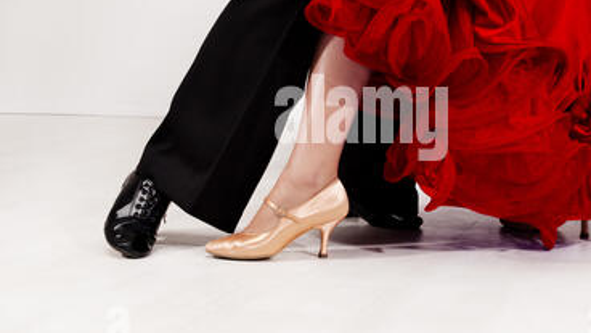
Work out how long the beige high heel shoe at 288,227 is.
Maybe 0.23m.

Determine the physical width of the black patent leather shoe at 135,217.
I'd put it at 0.08m.

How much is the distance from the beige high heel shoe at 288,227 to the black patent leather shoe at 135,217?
I get 0.25m.

